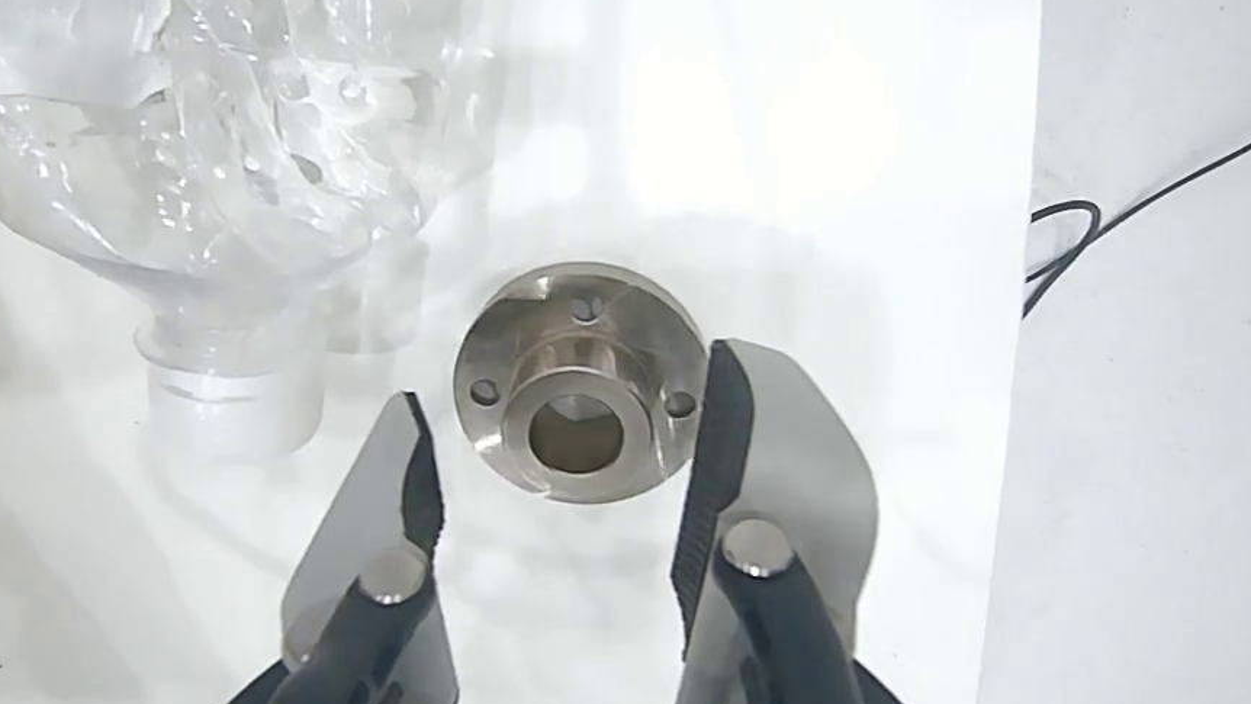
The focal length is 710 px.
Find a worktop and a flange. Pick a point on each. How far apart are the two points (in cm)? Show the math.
Worktop: pixel (775, 34), depth ≈ 12.3 cm
Flange: pixel (553, 347), depth ≈ 13.9 cm
Difference in the image plane ≈ 6.8 cm
Depth difference = 13.9 - 12.3 = 1.6 cm
Distance = √(difference in the image plane² + depth difference²) = √(6.8² + 1.6²) = 7.0 cm
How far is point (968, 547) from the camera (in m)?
0.169
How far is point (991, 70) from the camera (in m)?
0.122
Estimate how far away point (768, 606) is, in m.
0.075
